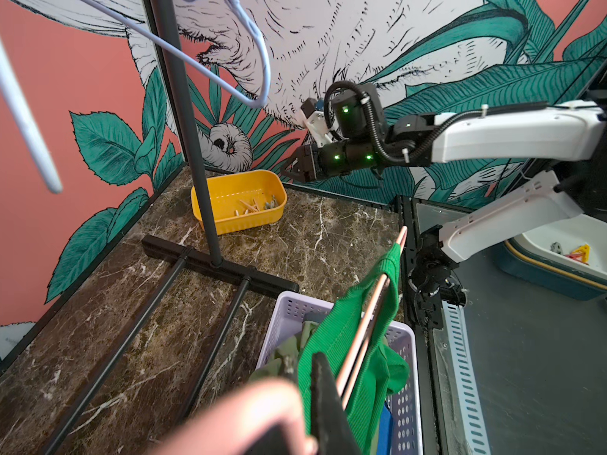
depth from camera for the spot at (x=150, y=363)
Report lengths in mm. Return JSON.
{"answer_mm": 471}
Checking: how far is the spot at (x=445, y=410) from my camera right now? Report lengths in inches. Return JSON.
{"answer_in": 18.5}
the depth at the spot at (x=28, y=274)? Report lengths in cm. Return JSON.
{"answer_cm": 48.5}
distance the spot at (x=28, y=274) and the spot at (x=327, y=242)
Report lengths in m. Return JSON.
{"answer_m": 0.634}
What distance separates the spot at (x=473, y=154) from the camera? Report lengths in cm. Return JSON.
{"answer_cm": 35.8}
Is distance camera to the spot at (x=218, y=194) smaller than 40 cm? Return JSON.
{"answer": false}
